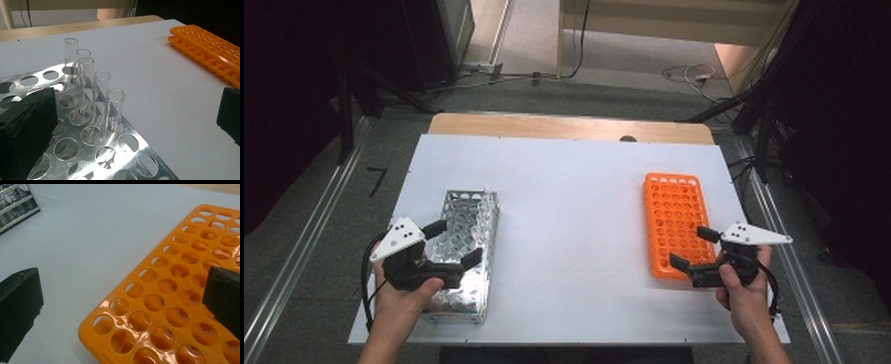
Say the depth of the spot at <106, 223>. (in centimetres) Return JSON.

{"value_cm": 32.1}

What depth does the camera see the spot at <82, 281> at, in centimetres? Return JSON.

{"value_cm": 23.5}

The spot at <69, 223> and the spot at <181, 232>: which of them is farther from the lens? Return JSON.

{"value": "spot at <69, 223>"}

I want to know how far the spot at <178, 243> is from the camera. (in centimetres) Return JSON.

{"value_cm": 19.3}

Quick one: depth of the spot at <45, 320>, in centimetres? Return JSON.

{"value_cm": 20.1}

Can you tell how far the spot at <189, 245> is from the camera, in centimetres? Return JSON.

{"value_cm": 18.8}

